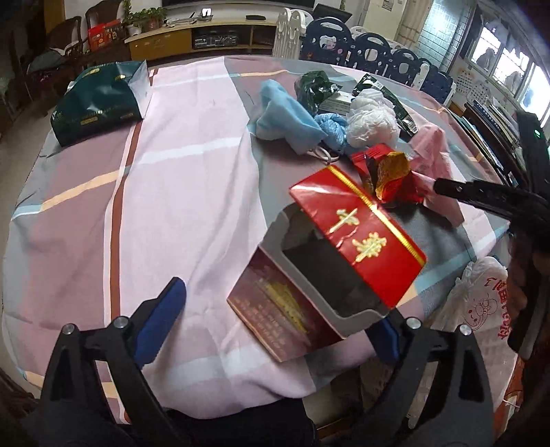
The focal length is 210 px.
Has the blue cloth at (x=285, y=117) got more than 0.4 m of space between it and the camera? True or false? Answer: false
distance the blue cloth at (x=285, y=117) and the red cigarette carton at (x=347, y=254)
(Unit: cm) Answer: 16.1 cm
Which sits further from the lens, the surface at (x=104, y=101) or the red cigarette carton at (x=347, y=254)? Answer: the surface at (x=104, y=101)
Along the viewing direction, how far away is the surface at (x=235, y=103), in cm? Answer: 26.0 cm
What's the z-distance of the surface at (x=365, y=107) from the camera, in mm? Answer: 208 mm
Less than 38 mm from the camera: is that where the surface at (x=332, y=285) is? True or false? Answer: false
